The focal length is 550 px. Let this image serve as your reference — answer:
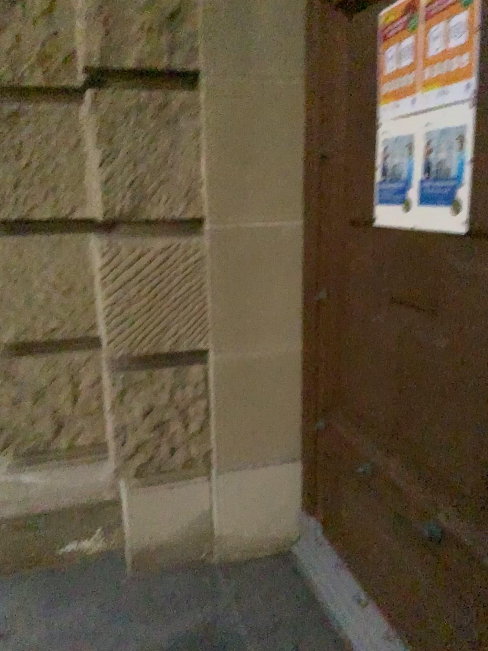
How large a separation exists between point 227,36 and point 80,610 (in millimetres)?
2203

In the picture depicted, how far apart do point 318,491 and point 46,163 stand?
5.79ft

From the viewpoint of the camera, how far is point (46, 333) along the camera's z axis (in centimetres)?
234

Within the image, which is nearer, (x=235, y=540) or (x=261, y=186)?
(x=261, y=186)

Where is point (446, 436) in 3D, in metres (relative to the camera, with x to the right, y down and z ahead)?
(0.53, 0.29, 1.45)

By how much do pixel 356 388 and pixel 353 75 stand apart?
1.04 metres

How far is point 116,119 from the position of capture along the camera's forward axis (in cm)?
190

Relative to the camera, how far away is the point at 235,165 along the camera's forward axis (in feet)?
6.60

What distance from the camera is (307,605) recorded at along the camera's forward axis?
2.13 metres

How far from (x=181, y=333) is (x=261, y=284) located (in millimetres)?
366

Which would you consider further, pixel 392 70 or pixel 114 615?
pixel 114 615

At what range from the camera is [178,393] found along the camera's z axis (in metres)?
2.20

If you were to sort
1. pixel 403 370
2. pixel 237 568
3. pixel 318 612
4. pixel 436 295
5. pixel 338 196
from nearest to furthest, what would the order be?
pixel 436 295, pixel 403 370, pixel 338 196, pixel 318 612, pixel 237 568

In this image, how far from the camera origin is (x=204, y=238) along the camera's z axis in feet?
6.78

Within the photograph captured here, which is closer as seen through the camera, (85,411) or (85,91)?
(85,91)

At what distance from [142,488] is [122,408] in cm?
38

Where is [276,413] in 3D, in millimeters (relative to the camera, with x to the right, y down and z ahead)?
(137, 369, 2298)

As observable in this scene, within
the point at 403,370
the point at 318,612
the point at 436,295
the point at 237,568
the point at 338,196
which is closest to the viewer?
the point at 436,295

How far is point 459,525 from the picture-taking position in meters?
1.42

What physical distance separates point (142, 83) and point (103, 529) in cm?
187

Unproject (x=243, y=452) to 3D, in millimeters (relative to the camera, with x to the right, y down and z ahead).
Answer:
(-4, 531, 2302)

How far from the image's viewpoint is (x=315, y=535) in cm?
239

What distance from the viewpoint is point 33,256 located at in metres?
2.26
